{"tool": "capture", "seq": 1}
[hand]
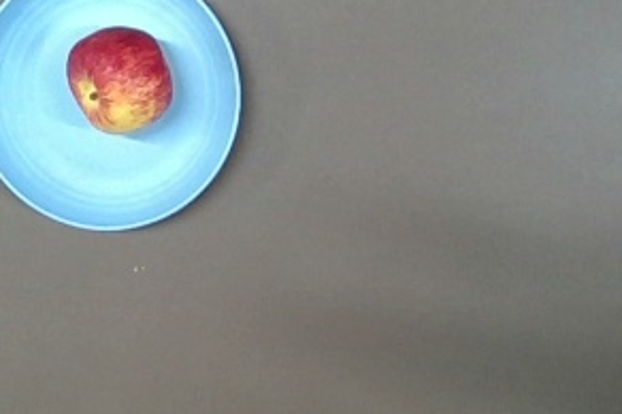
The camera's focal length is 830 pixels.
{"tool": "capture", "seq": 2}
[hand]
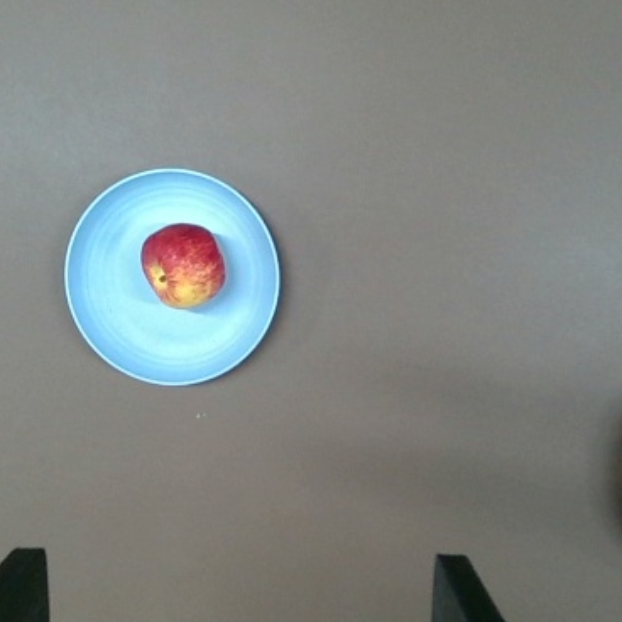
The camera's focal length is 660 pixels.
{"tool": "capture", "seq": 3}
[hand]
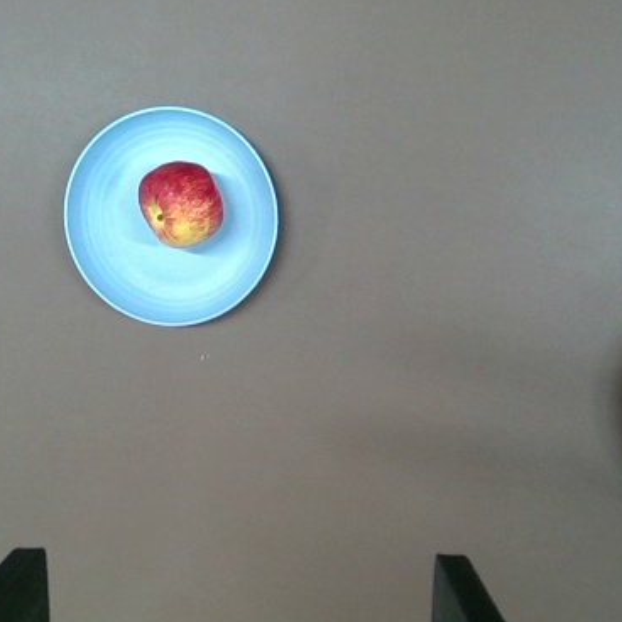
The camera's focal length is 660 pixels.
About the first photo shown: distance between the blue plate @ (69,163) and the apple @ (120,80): 4.1 inches.
